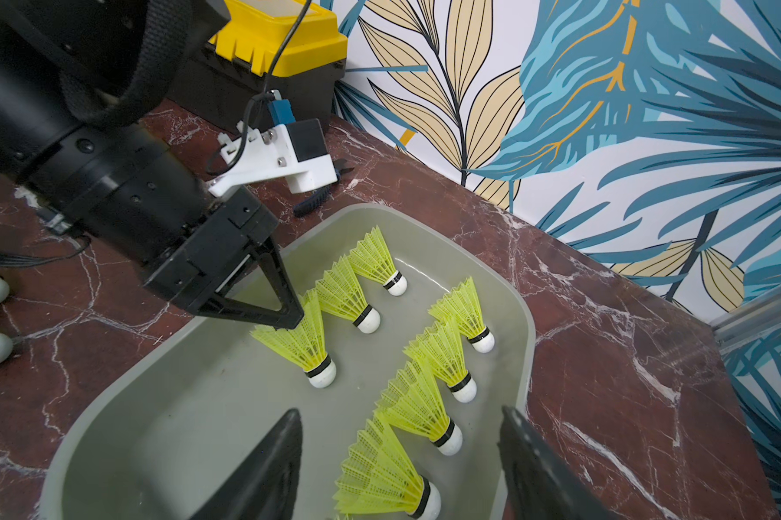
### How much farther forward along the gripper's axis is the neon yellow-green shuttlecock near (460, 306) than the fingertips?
20.7 centimeters

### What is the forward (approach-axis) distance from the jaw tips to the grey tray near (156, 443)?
7.3 centimeters

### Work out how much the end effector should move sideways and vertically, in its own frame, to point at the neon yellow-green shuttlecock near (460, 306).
6.5 centimeters to the right, 10.4 centimeters down

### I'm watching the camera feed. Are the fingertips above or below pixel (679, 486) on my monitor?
above

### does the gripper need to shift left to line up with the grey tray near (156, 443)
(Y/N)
Y

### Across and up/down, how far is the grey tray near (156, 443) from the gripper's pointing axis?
18.3 centimeters to the left, 12.6 centimeters down

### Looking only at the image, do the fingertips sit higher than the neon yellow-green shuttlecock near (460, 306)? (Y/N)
N

